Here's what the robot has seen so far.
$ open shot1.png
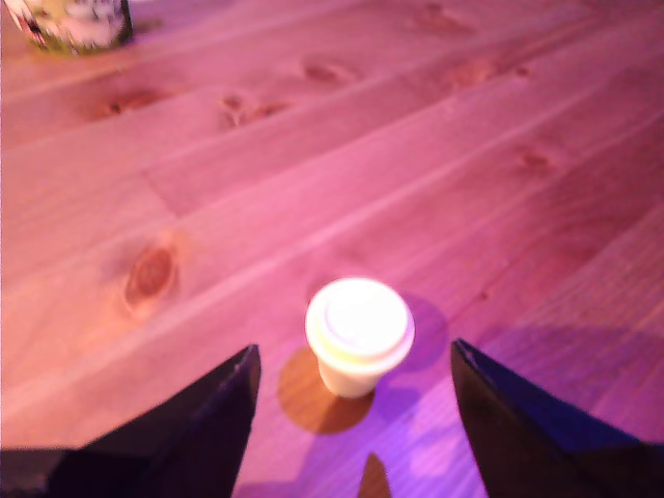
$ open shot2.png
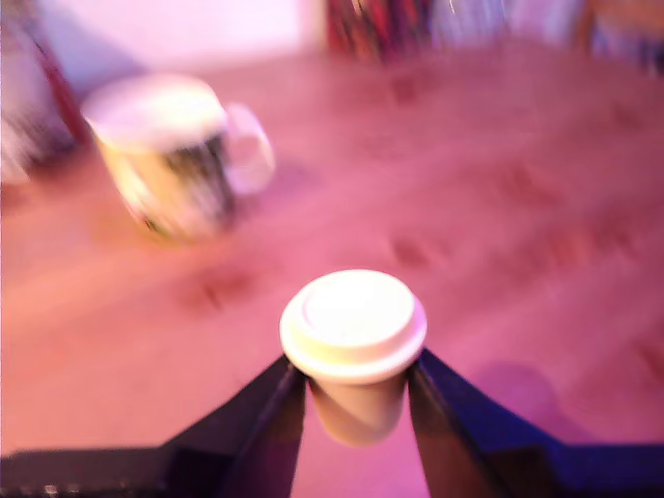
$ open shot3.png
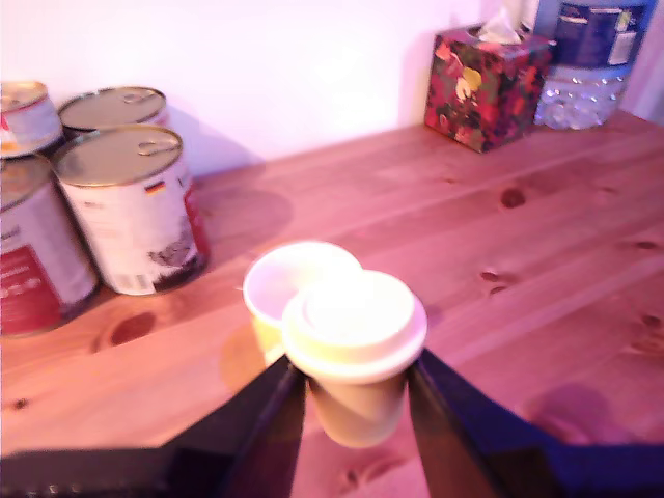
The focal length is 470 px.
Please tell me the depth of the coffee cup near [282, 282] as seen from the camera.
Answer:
33.5cm
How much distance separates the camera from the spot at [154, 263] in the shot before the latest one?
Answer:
32.3cm
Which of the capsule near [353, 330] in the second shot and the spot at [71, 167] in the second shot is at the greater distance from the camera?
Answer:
the spot at [71, 167] in the second shot
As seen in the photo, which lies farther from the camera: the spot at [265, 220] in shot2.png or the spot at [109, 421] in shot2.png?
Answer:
the spot at [265, 220] in shot2.png
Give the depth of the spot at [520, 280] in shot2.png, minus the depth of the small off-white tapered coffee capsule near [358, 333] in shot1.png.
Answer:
15.4cm
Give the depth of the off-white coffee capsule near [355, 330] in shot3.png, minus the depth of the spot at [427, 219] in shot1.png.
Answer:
-14.4cm
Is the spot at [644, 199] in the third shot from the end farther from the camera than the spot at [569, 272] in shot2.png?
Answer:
no
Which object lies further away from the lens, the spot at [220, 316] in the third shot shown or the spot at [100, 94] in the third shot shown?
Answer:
the spot at [100, 94] in the third shot shown
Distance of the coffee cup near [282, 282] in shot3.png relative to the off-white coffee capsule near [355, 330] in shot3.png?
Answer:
23.4cm
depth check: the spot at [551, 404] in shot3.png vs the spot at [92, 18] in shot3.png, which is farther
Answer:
the spot at [92, 18] in shot3.png
